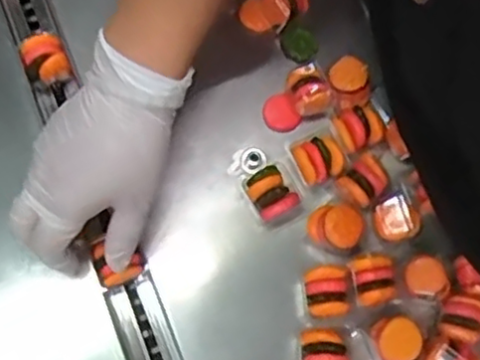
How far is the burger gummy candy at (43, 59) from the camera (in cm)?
53.4
